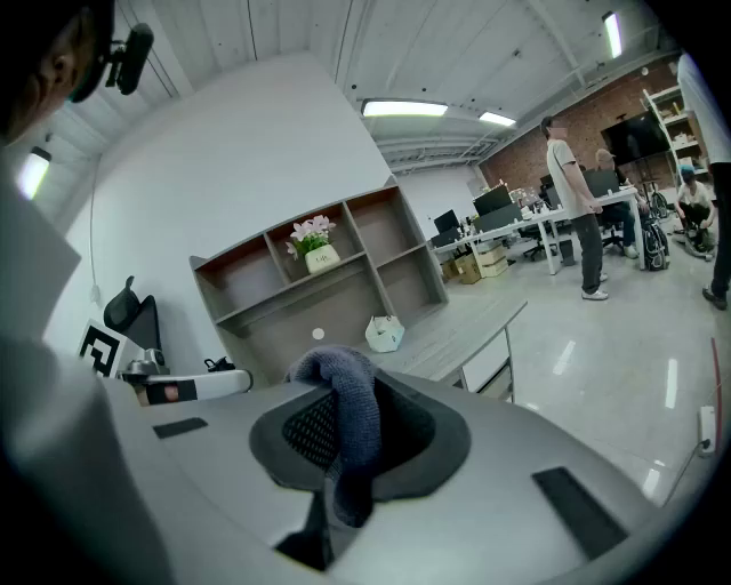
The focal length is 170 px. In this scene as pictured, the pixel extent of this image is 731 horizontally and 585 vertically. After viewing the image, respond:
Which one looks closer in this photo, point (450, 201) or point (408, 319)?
point (408, 319)

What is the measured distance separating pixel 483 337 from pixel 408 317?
15.33 inches

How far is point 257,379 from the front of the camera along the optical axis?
58.2cm

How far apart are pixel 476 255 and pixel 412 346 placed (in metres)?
2.891

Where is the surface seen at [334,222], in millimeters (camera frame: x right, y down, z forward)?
(-139, -285, 722)

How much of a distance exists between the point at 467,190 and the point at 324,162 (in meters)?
4.751

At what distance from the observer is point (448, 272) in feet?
11.963

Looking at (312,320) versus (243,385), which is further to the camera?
(312,320)

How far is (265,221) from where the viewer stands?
25.84 inches

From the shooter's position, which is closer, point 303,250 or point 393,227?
point 303,250

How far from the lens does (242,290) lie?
630 millimetres

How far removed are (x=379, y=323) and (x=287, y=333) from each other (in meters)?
0.389

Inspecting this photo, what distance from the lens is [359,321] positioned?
2.473 ft

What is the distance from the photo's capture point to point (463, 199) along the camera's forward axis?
12.648 feet

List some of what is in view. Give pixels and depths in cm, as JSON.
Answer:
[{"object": "dark blue-grey cloth", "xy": [348, 394], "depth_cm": 7.9}]

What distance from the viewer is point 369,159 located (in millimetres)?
768

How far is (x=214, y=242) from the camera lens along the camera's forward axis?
0.599m

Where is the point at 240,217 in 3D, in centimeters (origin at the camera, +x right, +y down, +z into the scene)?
(-54.7, -30.4, 62.8)
